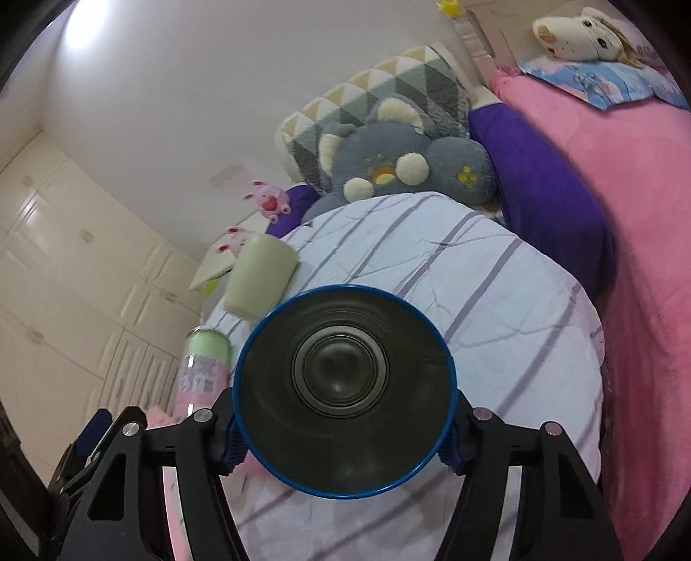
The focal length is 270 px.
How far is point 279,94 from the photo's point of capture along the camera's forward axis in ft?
2.71

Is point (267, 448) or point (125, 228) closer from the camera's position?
point (267, 448)

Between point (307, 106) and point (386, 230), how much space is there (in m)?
0.86

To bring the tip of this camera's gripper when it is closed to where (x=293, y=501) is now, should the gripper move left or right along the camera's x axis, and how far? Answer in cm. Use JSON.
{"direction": "left", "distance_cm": 4.2}

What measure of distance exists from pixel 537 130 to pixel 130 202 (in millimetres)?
2252

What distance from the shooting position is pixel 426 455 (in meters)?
0.08

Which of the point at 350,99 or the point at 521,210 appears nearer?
the point at 521,210

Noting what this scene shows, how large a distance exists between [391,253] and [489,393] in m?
0.16

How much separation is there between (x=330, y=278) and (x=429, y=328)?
0.21 meters

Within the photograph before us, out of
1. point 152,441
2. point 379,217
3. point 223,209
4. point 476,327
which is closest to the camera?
point 152,441

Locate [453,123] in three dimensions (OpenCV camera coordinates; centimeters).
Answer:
(34.3, -52.1, 62.9)

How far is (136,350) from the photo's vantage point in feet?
4.58

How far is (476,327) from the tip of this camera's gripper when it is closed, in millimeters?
106

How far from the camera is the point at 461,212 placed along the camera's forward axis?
0.24 m

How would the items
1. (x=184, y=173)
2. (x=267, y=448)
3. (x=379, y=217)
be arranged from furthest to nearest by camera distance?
1. (x=184, y=173)
2. (x=379, y=217)
3. (x=267, y=448)

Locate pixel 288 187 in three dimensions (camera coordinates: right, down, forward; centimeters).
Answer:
(-26.0, -54.6, 124.4)

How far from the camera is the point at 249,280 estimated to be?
0.30m

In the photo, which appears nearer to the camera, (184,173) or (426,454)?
(426,454)

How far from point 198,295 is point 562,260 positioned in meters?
2.18

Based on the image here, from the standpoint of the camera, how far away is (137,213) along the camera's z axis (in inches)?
59.10

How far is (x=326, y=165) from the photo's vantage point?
793 mm

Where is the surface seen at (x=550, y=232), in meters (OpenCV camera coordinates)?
(0.334, -0.101, 0.317)

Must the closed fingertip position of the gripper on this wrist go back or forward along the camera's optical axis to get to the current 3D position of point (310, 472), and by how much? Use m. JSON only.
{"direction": "back", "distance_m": 0.049}

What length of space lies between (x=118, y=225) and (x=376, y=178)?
6.133 ft

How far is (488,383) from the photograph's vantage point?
0.15 meters

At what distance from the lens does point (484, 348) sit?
0.526 ft

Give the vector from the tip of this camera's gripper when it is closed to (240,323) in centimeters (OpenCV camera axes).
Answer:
(-14.8, 0.4, 24.4)
